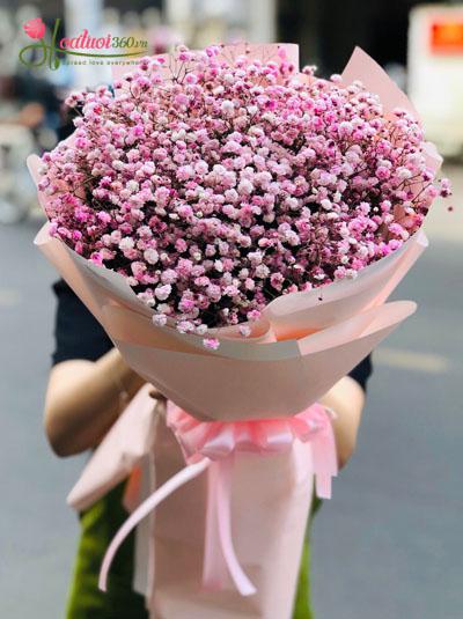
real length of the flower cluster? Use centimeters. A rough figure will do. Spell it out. Thirty-eight centimetres
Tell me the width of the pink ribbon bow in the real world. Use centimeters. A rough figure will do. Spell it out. Twenty-two centimetres
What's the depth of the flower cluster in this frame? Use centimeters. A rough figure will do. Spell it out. One hundred forty-five centimetres
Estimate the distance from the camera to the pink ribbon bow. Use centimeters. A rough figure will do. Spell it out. One hundred sixty-five centimetres
